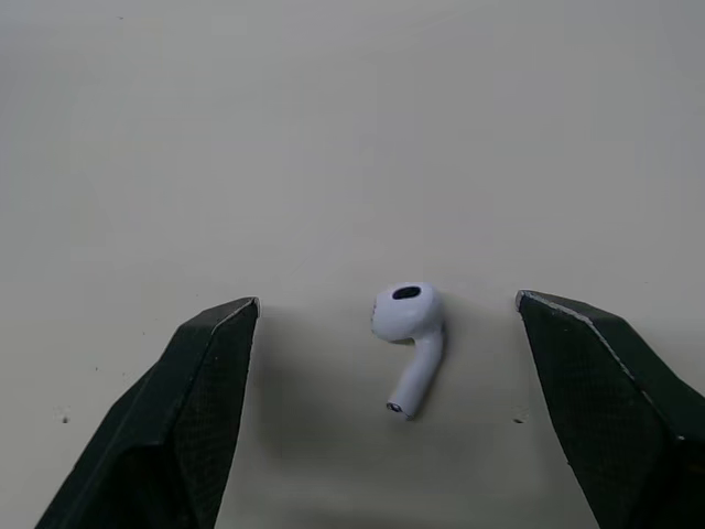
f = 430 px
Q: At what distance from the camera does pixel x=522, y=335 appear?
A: 10.2 centimetres
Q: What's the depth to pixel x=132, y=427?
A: 5.9 centimetres
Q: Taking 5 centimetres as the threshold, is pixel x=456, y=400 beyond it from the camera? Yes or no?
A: yes
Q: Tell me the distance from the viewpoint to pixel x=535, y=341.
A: 8.9 centimetres
